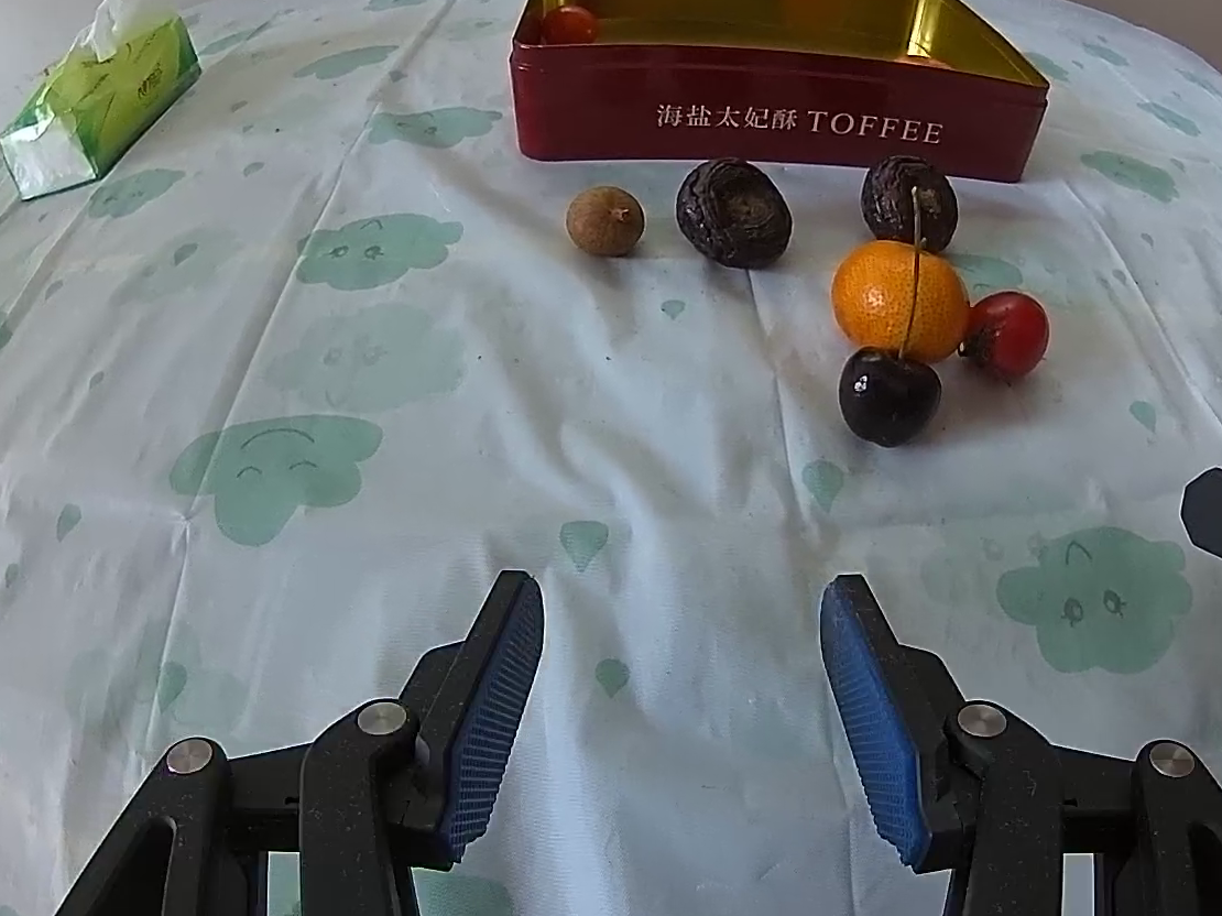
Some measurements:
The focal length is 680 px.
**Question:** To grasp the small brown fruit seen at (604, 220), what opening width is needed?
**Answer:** 26 mm

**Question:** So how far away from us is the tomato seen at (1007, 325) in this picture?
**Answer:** 185 mm

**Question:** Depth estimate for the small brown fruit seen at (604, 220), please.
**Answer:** 211 mm

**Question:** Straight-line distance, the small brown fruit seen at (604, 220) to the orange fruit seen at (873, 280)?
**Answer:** 87 mm

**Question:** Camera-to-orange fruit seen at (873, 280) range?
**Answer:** 181 mm

